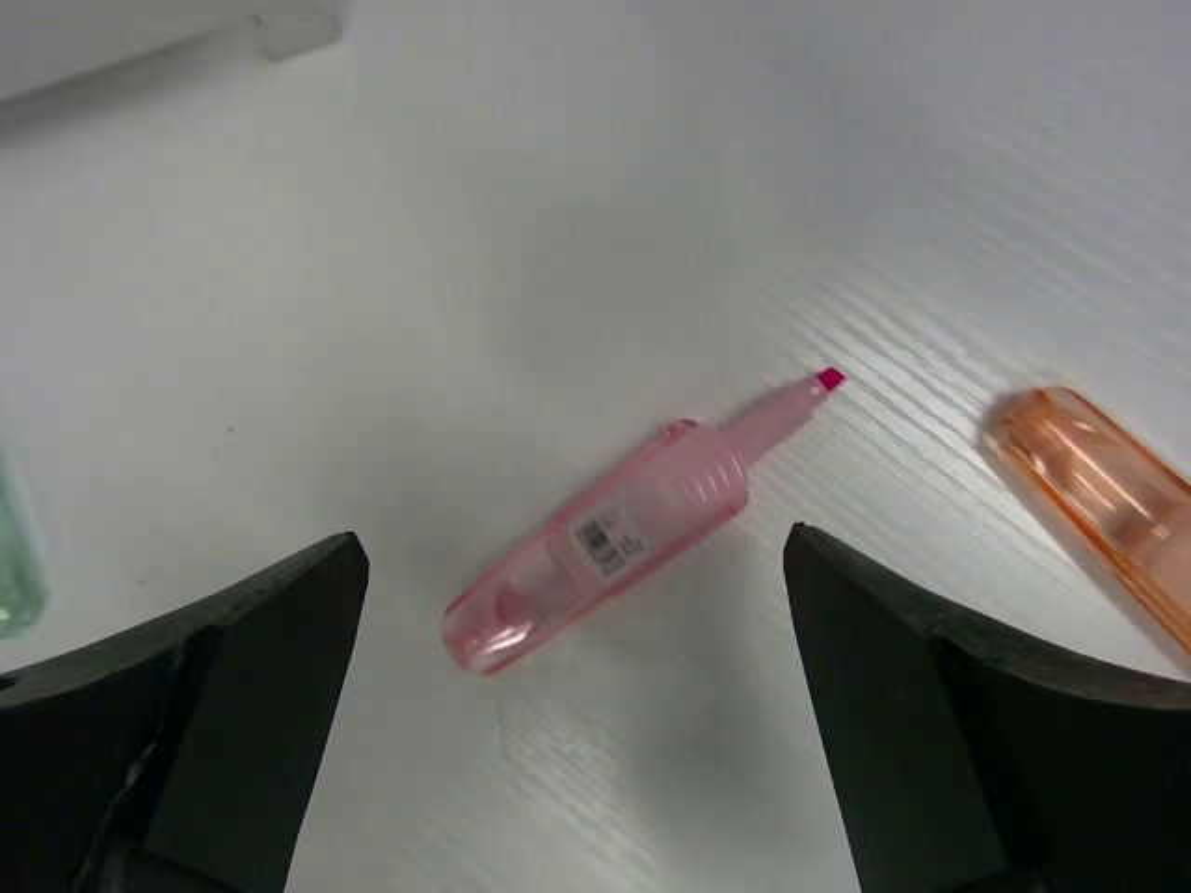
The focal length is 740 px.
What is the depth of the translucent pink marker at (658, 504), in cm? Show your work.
Physical span ≈ 12.3 cm
Edge pixels: (456, 661), (832, 369)
Apparent span = √((832 − 456)² + (661 − 369)²) = 476 px
Depth = focal length × physical span ÷ apparent span = 740 × 12.3 ÷ 476 = 19.1 cm
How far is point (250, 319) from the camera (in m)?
0.203
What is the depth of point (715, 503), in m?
0.186
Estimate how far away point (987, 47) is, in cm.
17.8
